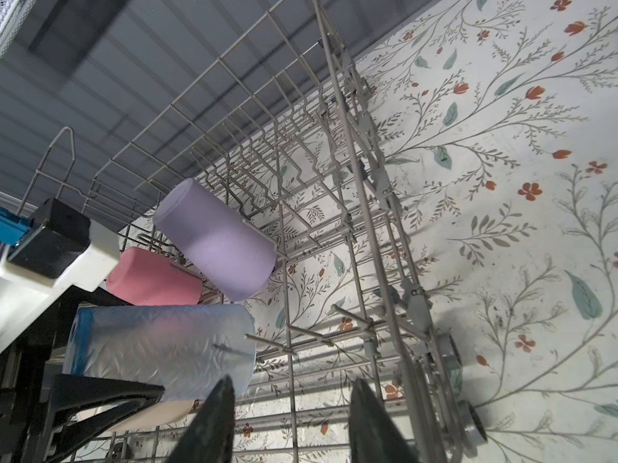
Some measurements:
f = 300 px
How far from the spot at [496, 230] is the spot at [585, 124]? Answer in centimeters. Approximately 11.4 cm.
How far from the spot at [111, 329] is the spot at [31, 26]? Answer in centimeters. Approximately 51.2 cm.
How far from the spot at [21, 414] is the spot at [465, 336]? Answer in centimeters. Approximately 31.7 cm.
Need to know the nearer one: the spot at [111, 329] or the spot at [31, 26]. The spot at [111, 329].
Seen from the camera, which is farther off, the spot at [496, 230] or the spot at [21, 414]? The spot at [496, 230].
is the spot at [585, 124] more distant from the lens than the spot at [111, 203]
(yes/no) No.
